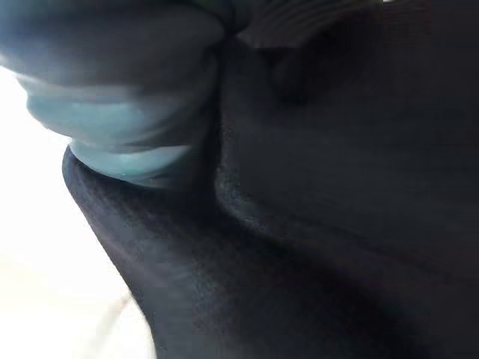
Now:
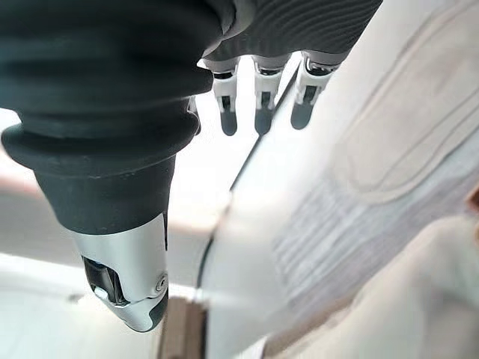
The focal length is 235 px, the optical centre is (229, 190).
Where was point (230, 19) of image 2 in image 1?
moved
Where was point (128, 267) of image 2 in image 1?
moved
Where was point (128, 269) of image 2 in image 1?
moved
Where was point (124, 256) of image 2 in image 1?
moved
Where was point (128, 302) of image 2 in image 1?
moved
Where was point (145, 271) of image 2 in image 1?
moved
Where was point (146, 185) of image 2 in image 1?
on the gripper
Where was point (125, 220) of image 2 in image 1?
on the gripper
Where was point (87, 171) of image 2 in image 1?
on the gripper
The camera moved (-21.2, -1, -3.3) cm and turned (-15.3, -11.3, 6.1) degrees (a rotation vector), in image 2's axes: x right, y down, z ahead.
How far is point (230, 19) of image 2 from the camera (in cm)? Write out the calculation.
Same point in image 1: it moved, so can't triangulate
Estimated depth ≈ 7.0 cm
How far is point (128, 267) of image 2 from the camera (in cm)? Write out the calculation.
Same point in image 1: it moved, so can't triangulate
Estimated depth ≈ 7.4 cm
